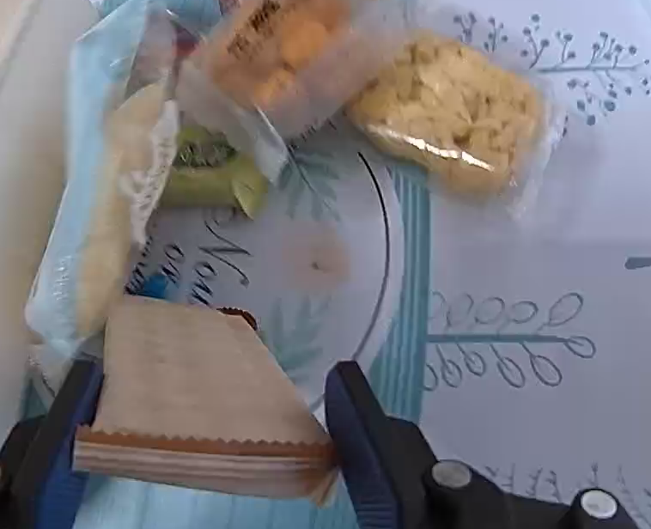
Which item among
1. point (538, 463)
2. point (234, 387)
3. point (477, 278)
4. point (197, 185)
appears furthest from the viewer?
point (197, 185)

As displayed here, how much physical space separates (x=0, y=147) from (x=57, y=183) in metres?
0.047

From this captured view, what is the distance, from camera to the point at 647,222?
202 millimetres

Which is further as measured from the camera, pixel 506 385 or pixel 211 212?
pixel 211 212

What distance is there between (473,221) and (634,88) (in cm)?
11.8

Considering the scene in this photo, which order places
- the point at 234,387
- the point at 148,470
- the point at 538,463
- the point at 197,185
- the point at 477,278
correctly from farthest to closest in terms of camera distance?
the point at 197,185 → the point at 477,278 → the point at 538,463 → the point at 234,387 → the point at 148,470

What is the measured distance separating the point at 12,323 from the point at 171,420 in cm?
16.9

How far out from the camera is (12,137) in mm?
215

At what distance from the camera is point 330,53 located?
0.200 m

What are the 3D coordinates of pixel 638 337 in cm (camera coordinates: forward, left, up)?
(18.8, -13.1, -3.1)

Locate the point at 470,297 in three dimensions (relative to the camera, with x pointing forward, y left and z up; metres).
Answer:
(0.210, -0.060, -0.014)

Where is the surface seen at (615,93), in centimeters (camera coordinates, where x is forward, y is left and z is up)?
(22.5, -15.0, 8.0)

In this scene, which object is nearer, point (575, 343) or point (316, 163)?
point (575, 343)

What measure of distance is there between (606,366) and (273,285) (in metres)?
0.147

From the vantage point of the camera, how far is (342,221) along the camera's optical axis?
233 millimetres

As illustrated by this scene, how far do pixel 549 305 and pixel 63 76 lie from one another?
0.271 meters

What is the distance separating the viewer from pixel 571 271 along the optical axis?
8.02 inches

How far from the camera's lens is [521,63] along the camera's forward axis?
242 mm

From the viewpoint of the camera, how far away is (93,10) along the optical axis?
0.904 feet

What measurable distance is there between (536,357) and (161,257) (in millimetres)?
176

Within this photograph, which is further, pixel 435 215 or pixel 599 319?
pixel 435 215

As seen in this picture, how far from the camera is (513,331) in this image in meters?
0.201

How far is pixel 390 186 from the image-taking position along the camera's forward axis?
0.234 metres
